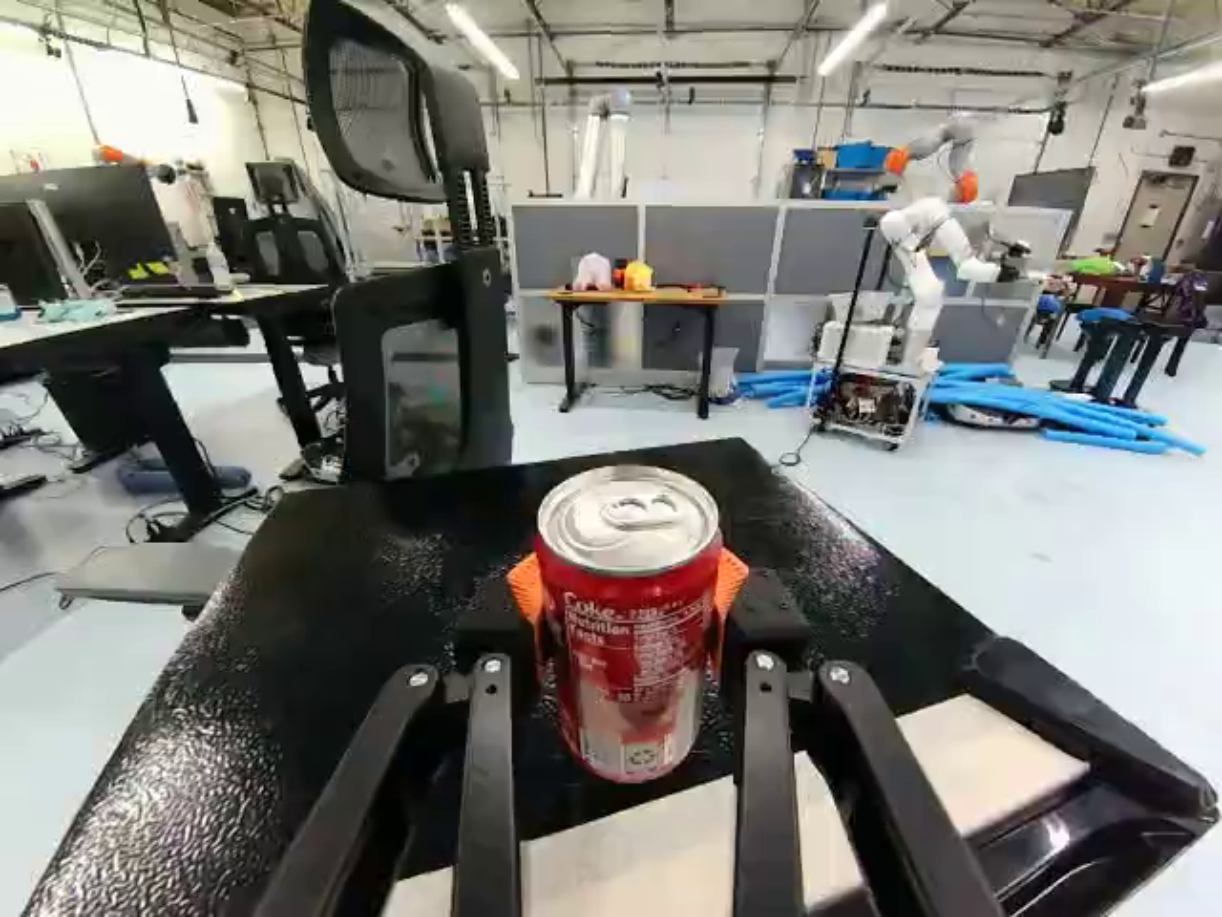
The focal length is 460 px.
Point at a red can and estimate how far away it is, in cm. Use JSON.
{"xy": [631, 535], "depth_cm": 13.3}
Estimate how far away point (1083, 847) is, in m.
0.19
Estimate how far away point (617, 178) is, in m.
3.20
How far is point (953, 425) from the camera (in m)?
2.94
